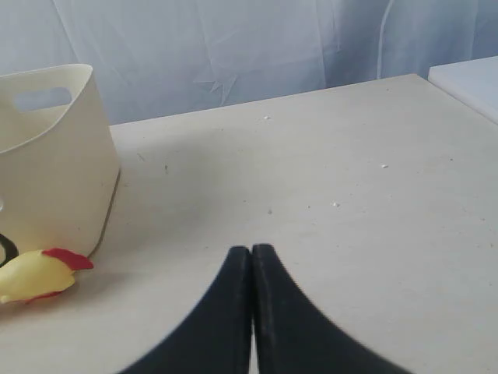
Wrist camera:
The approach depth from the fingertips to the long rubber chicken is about 0.187 m.
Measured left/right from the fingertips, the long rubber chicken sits 0.184 m to the left.
